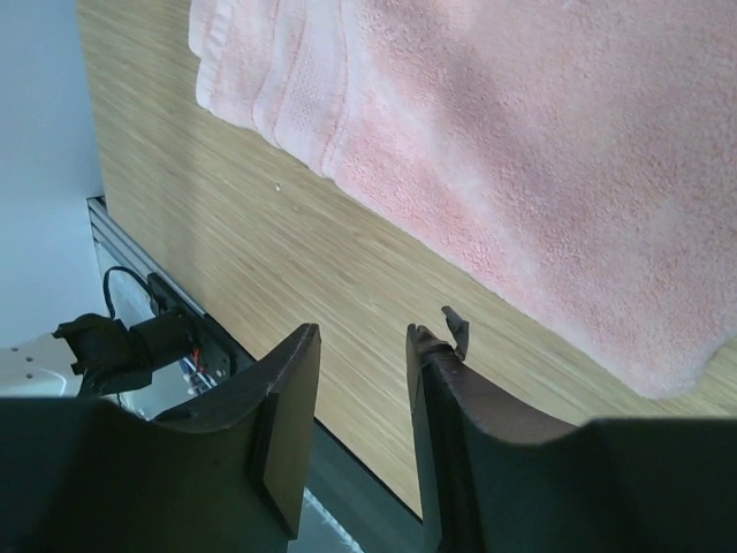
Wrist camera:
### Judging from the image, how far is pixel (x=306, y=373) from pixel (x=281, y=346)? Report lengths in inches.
The real-world distance between pixel (x=306, y=373) and pixel (x=281, y=346) is approximately 0.4 inches.

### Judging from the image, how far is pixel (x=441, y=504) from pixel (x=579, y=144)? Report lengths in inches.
The real-world distance between pixel (x=441, y=504) and pixel (x=579, y=144) is approximately 6.3 inches.

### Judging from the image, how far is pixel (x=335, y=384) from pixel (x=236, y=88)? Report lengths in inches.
The real-world distance between pixel (x=335, y=384) and pixel (x=236, y=88) is approximately 10.0 inches.

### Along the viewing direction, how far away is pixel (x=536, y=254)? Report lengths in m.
The distance from the camera to pixel (x=536, y=254) is 0.209 meters.

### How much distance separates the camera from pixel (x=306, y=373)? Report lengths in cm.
The camera is separated from pixel (x=306, y=373) by 11.4 centimeters.

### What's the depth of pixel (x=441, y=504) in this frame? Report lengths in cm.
From the lens, pixel (x=441, y=504) is about 8.1 centimeters away.

